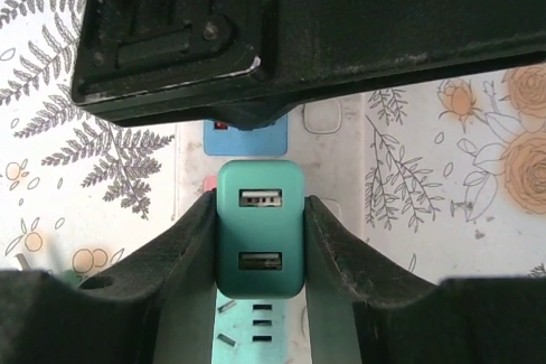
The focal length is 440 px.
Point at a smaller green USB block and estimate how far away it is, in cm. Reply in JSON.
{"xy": [259, 193], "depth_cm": 12.6}
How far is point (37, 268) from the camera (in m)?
0.20
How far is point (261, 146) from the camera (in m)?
0.18
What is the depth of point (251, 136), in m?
0.18
